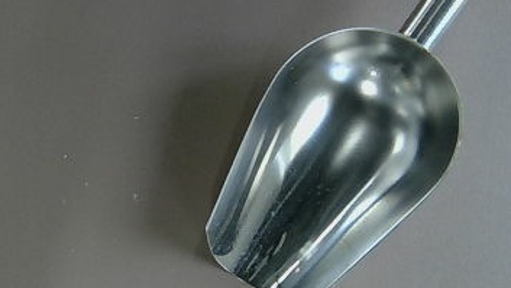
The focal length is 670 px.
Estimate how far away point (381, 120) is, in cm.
33.9
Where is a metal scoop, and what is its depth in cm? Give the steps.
Location: (349, 144)
Opposite edges: (339, 31), (455, 147)
Span in pixels = √((455 − 339)² + (147 − 31)²) = 164 px
Physical span ≈ 8.0 cm
Depth = focal length × physical span ÷ span in pixels = 670 × 8.0 ÷ 164 = 32.7 cm
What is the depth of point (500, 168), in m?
0.37
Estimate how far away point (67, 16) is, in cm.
36.1
